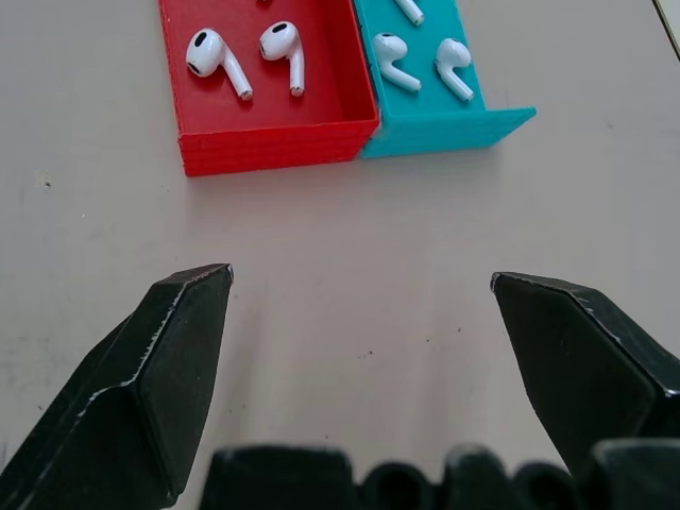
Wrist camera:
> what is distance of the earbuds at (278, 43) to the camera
~17.3 cm
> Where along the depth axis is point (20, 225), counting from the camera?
~14.4 cm
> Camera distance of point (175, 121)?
~16.6 cm
